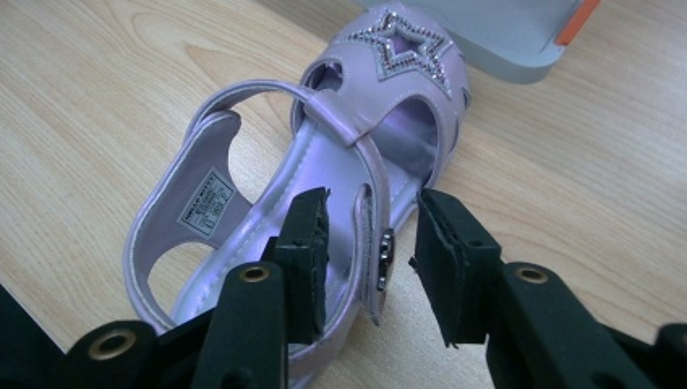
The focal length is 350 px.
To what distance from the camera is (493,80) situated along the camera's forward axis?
0.631 feet

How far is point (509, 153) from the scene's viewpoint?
6.71 inches

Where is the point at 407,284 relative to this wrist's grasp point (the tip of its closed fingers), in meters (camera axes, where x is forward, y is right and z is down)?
(0.026, 0.017, 0.029)

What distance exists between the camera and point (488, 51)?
0.188m

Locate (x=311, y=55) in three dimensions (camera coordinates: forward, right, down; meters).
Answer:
(0.193, -0.017, -0.076)

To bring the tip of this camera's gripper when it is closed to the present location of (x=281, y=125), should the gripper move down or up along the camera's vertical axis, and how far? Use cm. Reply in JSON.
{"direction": "up", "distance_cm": 4.0}

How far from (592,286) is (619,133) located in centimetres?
8.9

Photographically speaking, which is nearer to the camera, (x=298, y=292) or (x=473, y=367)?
(x=298, y=292)

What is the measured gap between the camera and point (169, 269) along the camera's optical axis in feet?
0.447

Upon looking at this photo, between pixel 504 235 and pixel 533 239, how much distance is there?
0.042 ft

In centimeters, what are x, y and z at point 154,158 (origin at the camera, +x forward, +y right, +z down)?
(15.9, -8.5, -1.6)

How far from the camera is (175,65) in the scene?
185mm

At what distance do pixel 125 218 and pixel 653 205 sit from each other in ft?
0.770

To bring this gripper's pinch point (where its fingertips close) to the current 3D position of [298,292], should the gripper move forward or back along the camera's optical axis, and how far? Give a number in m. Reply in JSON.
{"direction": "back", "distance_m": 0.041}

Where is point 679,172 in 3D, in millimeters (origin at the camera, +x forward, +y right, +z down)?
(171, 164, -10)

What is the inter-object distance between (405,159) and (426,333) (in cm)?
6.9

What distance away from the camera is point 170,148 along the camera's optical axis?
162 mm

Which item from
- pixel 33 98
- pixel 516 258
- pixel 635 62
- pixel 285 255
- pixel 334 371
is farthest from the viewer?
pixel 635 62

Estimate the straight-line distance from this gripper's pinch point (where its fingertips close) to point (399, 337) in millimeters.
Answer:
51

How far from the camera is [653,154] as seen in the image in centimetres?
17.5

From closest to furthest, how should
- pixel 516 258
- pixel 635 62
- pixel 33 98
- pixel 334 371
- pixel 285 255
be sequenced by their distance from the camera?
pixel 285 255
pixel 334 371
pixel 516 258
pixel 33 98
pixel 635 62

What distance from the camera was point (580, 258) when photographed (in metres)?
0.147

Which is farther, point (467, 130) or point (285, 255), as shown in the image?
point (467, 130)

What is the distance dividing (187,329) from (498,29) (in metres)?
0.213

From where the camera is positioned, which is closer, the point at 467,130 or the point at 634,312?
the point at 634,312

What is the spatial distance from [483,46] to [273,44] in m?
0.115

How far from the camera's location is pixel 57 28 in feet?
0.638
